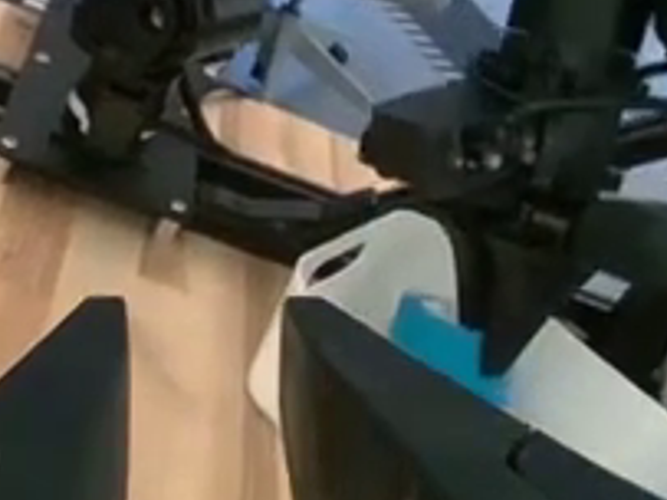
Measured from the camera, point (336, 87) is 266.4 centimeters away.
The estimated depth of point (593, 27) from the camera is 47.4 centimeters.
Point (1, 231) lies at roughly 57.9 centimeters from the camera.
The z-distance from the camera to point (441, 110) is 48.2 centimeters.
The range from the camera to point (464, 126) is 46.7 centimeters.
